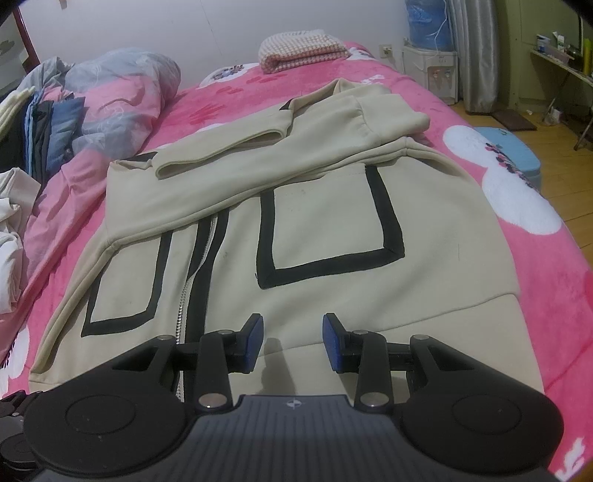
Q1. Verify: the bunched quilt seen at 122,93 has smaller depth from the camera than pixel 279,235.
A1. No.

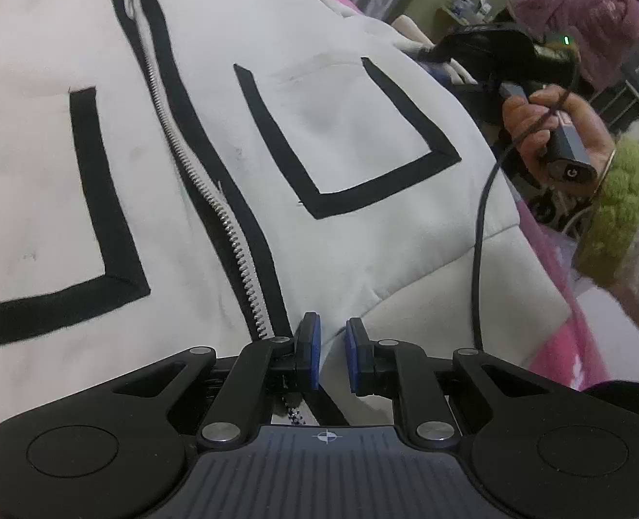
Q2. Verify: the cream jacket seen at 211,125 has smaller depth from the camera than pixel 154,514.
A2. No.

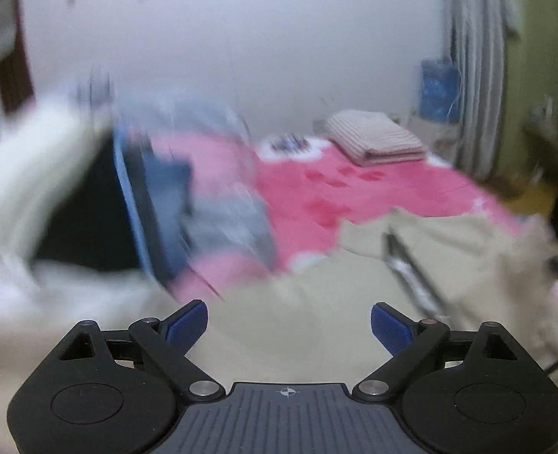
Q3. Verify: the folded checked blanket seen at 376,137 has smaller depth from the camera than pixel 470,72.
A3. Yes.

